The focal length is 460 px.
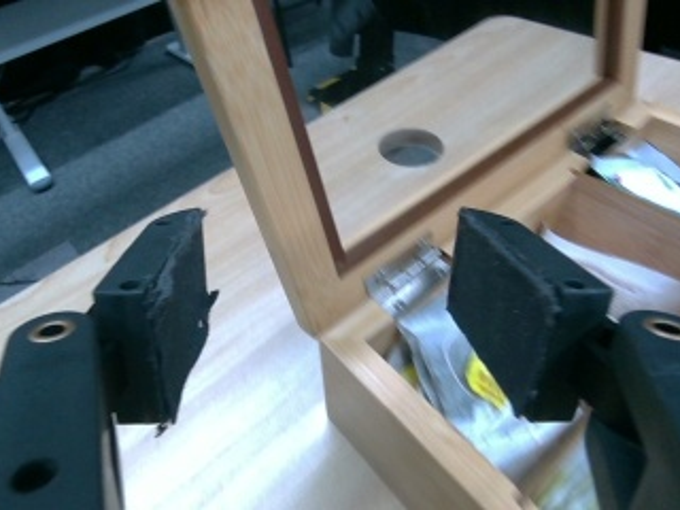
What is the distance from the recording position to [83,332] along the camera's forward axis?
0.222 feet

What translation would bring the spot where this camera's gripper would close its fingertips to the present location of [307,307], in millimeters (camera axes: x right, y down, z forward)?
(-12, 17, 56)

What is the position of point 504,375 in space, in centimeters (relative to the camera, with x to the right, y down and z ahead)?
(3.2, 2.4, 9.4)

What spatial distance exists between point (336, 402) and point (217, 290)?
0.115 m

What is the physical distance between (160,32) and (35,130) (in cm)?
76.5

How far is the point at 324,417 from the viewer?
22.8 cm

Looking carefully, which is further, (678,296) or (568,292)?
(678,296)

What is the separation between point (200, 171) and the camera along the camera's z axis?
138.9 cm

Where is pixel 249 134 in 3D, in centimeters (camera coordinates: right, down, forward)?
(-2.7, -3.5, 13.4)

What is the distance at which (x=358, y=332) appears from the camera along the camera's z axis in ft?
0.571

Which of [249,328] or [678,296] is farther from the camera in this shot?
[249,328]

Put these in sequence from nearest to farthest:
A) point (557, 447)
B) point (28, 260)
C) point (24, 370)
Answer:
point (24, 370) < point (557, 447) < point (28, 260)

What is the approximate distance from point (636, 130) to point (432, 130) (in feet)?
0.512

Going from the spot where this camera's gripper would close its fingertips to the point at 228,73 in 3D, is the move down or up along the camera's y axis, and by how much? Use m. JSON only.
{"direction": "up", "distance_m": 0.052}

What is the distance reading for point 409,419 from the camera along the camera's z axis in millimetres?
152

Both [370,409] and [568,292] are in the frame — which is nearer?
[568,292]

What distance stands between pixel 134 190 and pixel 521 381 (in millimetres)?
1428

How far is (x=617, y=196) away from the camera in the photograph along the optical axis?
221mm

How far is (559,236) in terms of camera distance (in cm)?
24.3

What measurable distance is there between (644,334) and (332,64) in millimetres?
1813

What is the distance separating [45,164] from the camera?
143.9cm

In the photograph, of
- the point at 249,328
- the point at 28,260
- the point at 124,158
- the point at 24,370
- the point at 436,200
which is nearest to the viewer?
the point at 24,370

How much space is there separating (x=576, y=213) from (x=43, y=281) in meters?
0.319

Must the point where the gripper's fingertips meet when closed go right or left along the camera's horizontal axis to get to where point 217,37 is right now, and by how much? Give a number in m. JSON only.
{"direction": "left", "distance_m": 0.032}

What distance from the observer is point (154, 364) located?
76mm

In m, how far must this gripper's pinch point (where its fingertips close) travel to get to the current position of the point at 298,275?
0.052

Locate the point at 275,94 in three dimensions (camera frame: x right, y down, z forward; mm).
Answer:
(-19, -47, 134)
